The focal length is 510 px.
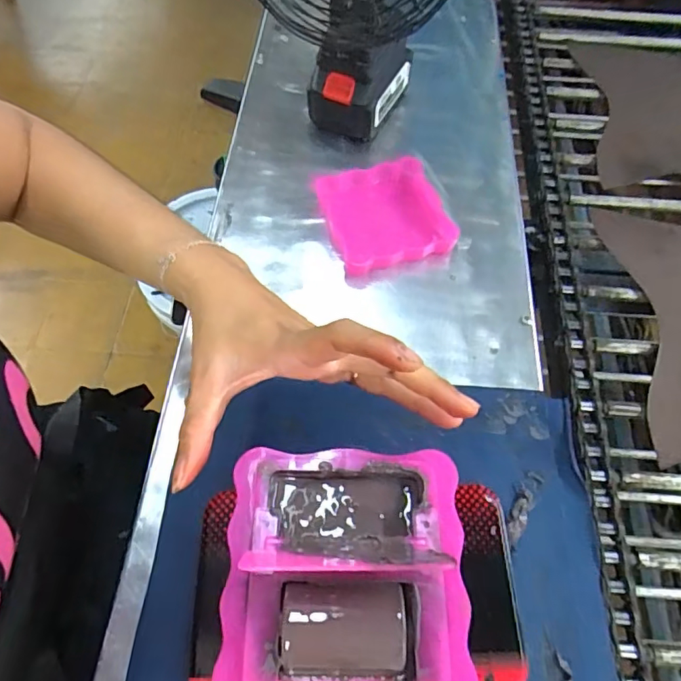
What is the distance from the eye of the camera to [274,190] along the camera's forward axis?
497mm

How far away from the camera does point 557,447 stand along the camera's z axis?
0.383 m

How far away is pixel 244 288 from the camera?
0.293 metres

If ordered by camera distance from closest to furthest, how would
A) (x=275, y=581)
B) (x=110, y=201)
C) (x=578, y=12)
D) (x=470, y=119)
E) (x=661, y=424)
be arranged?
1. (x=275, y=581)
2. (x=110, y=201)
3. (x=661, y=424)
4. (x=470, y=119)
5. (x=578, y=12)

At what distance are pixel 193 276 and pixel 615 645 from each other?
365 mm

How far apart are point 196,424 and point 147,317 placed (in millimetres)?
1119

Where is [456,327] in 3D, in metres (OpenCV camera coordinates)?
(0.097, -0.012, 0.430)

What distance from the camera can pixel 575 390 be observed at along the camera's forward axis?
0.433 metres

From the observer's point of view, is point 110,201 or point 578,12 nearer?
point 110,201

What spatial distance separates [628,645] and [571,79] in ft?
1.910

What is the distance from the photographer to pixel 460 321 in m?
0.432

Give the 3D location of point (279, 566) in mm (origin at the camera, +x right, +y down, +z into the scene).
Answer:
(-27, 100, 229)

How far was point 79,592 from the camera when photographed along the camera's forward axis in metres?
0.361

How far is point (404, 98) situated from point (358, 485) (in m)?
0.470

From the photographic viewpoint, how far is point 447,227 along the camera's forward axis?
0.467 meters

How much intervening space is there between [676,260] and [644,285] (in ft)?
0.119

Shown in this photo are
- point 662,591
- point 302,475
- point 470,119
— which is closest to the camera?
point 302,475

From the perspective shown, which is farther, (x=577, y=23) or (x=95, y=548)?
(x=577, y=23)

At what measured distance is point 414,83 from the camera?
57.2 centimetres

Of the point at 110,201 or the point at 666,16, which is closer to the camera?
the point at 110,201

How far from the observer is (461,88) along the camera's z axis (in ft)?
1.913

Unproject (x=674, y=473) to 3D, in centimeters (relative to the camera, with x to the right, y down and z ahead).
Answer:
(25.8, 10.2, 40.0)

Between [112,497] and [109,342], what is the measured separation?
0.942m
